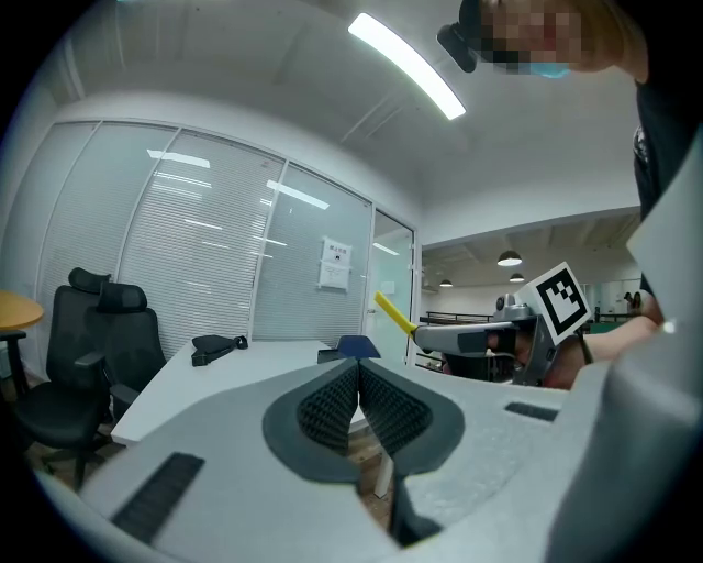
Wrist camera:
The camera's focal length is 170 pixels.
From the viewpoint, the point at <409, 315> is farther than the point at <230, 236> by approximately 1.22 metres.
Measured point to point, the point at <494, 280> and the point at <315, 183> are 5.67 metres apart.
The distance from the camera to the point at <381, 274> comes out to 1.96 metres.
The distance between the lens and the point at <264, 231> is 1.18 metres.
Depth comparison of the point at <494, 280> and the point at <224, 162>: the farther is the point at <494, 280>.
